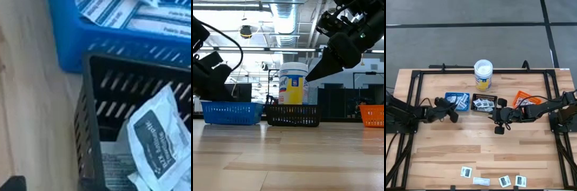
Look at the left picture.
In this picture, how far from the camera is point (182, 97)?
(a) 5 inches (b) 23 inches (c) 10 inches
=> (c)
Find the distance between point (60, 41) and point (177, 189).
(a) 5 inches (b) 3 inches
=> (a)
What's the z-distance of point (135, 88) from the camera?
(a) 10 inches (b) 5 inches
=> (a)
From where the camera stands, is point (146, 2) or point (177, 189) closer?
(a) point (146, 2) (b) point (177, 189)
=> (b)
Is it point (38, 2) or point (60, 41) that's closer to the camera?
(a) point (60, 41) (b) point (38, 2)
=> (a)
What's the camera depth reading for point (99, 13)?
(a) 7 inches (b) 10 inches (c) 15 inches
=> (b)
